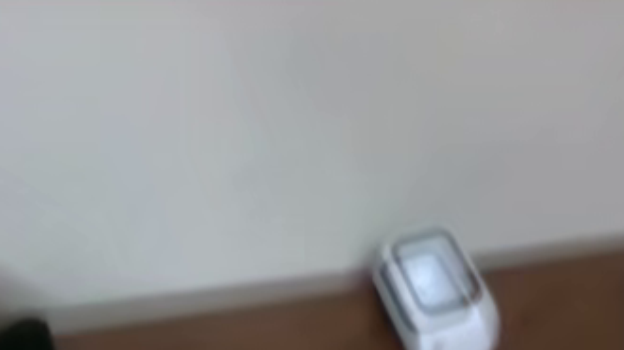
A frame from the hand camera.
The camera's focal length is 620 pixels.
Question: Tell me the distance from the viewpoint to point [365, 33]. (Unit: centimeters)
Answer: Roughly 52.6 cm

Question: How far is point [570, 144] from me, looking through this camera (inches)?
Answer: Roughly 25.9 in

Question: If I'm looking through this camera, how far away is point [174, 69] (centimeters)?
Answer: Roughly 50.6 cm

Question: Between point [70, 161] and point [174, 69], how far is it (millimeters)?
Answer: Roughly 121 mm

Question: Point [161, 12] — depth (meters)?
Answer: Roughly 0.479 m

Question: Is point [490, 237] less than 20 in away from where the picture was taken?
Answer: No

